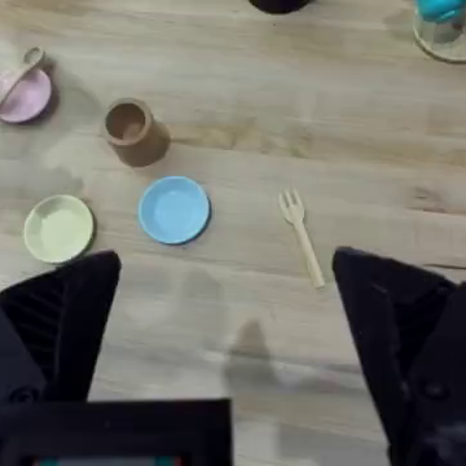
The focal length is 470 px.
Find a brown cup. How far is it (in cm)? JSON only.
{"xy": [136, 136], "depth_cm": 50.2}
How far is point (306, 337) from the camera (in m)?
0.483
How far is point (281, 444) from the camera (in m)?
0.458
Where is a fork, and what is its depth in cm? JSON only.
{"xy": [291, 206], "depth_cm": 52.0}
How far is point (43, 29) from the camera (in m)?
0.626
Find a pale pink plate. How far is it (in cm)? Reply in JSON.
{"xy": [30, 96], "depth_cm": 59.3}
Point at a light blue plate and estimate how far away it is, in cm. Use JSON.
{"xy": [174, 205], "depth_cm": 53.2}
